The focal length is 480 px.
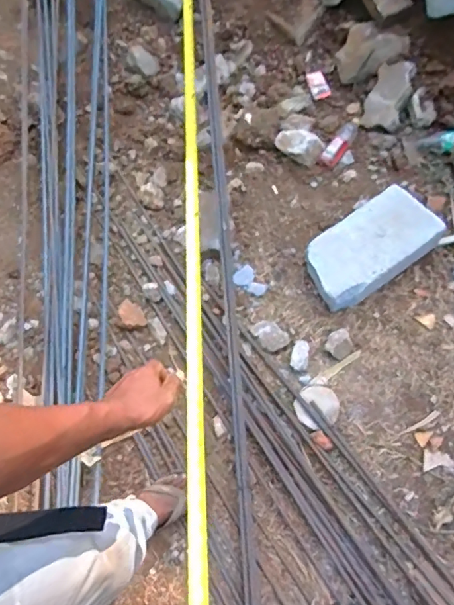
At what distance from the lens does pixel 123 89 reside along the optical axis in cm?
178.9

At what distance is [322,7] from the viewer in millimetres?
1718

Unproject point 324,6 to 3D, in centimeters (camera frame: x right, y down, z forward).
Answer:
(34.6, -104.8, 171.6)

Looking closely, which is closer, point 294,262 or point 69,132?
point 294,262

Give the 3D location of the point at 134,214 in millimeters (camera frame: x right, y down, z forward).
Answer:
(-301, -286, 1575)

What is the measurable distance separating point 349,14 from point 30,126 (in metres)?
1.171

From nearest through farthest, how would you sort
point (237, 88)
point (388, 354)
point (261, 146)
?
1. point (388, 354)
2. point (261, 146)
3. point (237, 88)

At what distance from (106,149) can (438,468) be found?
1.365 metres

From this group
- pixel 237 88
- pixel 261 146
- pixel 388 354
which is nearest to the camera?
pixel 388 354

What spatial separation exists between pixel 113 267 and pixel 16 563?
1.036m

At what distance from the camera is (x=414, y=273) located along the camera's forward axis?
4.644 feet

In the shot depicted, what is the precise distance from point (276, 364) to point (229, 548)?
1.525 ft

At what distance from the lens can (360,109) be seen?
66.66 inches

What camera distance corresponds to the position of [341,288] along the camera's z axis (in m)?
1.307

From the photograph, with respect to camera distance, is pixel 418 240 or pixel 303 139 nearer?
pixel 418 240

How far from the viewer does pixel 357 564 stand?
110.1 cm

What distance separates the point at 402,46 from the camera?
5.222 feet

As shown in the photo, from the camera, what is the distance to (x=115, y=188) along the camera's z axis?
1631 millimetres

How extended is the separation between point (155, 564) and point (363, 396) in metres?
0.650

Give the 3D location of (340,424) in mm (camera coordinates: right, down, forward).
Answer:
(291, 313, 1241)

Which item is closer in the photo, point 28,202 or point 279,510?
point 279,510

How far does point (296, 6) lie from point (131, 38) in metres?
0.637

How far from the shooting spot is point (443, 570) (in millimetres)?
1075
